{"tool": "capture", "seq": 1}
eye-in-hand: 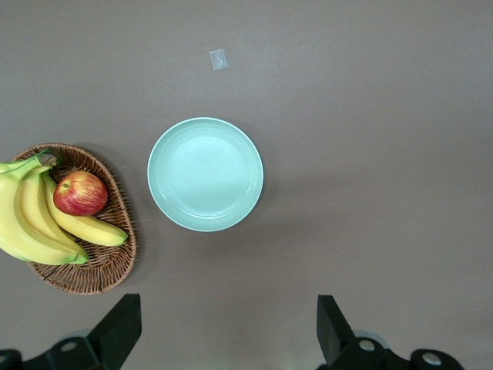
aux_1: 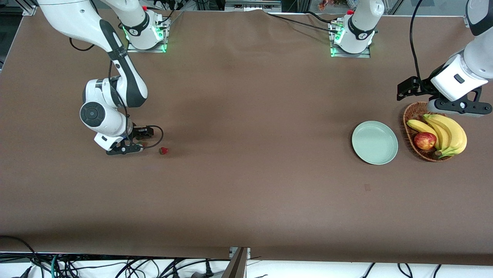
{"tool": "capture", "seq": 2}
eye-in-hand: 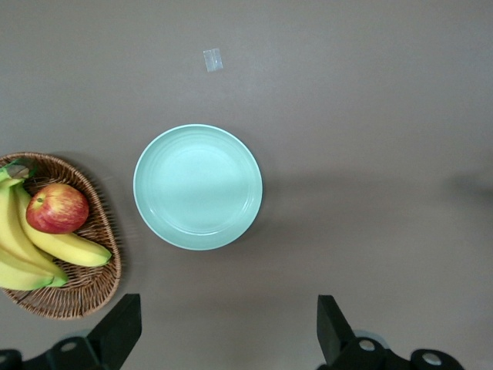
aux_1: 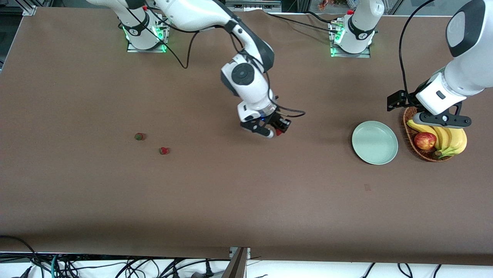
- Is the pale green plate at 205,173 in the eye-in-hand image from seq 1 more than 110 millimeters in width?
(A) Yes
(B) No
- A
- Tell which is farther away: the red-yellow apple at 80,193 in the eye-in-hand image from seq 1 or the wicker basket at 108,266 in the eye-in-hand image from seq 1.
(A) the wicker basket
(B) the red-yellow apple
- A
